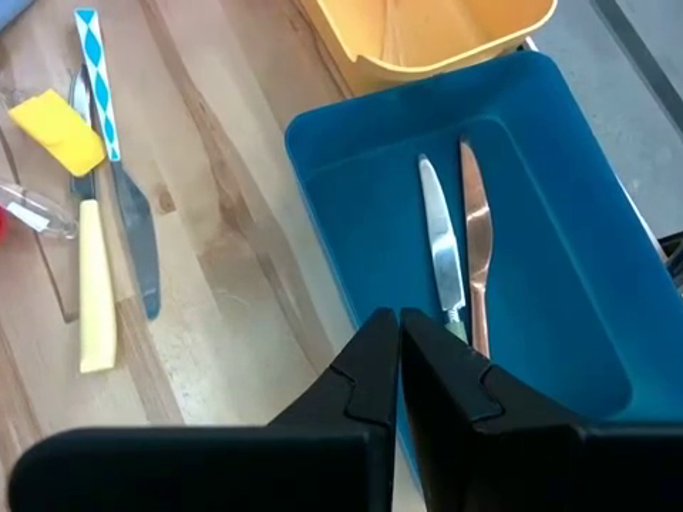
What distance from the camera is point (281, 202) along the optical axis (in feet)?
1.06

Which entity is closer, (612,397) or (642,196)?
(612,397)

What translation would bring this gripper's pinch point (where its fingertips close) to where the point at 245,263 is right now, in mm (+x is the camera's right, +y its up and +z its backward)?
(-78, 13, -201)

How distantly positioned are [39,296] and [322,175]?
0.20 metres

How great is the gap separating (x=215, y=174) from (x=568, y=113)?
23.8 cm

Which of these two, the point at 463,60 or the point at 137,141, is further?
the point at 137,141

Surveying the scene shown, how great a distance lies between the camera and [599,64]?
1426 mm

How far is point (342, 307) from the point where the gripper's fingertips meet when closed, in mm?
200

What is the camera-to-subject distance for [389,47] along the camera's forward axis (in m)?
0.36

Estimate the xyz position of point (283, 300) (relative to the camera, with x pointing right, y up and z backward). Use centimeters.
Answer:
(-3.7, -2.9, -30.5)

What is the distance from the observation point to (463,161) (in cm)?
33.7

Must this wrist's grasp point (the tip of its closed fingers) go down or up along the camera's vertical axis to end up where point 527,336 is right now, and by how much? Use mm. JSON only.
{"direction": "down", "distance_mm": 38}

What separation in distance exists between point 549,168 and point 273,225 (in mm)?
200

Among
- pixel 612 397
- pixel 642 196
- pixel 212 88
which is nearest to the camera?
pixel 612 397

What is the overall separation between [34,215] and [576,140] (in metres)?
0.35

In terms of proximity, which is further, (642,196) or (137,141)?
(642,196)

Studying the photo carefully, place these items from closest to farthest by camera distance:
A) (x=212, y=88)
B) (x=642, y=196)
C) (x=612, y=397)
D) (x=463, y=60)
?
(x=463, y=60), (x=612, y=397), (x=212, y=88), (x=642, y=196)

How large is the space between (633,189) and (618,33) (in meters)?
0.56

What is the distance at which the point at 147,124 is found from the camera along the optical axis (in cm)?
32.8

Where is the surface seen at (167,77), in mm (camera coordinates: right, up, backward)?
(-126, 129, -338)

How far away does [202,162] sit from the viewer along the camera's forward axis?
324mm

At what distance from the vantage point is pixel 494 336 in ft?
1.02

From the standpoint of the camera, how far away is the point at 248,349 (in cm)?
29.6

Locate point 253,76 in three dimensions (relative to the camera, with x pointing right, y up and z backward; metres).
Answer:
(-0.065, 0.133, -0.344)

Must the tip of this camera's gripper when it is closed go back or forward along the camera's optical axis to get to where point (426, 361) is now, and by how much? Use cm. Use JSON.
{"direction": "back", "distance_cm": 2.9}

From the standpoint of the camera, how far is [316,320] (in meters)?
0.30

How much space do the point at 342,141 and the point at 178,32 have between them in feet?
0.52
